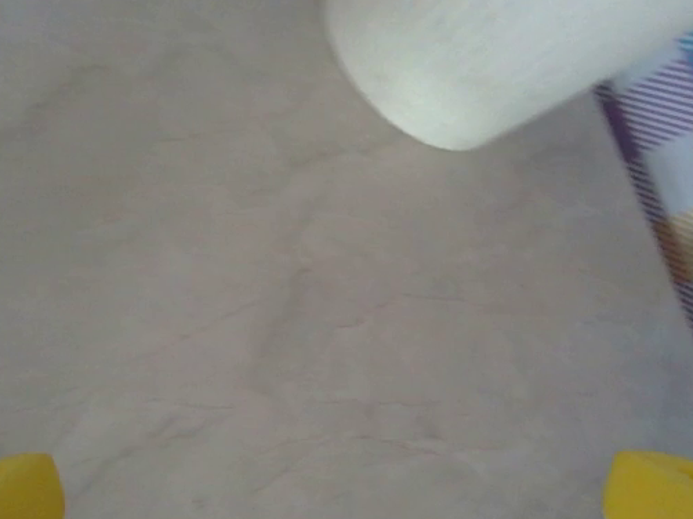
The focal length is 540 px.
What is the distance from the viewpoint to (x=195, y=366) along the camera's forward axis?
0.314m

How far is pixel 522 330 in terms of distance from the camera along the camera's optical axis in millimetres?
475

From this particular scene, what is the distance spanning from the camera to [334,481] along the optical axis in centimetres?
33.8

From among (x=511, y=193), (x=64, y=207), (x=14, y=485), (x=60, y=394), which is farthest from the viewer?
(x=511, y=193)

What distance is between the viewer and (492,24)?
13.88 inches

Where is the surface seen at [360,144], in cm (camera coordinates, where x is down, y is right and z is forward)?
(-9.3, 1.1, 44.0)

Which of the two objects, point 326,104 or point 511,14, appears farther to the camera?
point 326,104

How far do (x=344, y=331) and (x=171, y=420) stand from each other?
131mm

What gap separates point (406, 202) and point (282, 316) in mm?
155

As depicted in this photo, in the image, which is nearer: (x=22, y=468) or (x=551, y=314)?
(x=22, y=468)

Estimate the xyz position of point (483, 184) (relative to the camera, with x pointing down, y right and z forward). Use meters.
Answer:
(-0.069, 0.127, 0.508)

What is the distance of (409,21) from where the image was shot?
1.262ft

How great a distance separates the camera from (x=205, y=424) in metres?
0.306

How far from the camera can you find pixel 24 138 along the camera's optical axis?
302 millimetres

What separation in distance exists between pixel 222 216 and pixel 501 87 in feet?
0.723

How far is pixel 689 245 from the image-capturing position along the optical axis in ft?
2.285

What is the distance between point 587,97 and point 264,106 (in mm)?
449

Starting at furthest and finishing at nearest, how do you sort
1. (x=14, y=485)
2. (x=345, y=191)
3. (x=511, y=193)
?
(x=511, y=193) → (x=345, y=191) → (x=14, y=485)

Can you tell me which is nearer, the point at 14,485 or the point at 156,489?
the point at 14,485

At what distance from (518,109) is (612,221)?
0.824 ft

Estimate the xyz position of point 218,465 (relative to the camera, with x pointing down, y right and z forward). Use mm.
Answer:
(118, -73, 303)

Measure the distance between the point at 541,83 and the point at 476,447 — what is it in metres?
0.271

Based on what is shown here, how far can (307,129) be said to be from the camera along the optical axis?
1.363ft
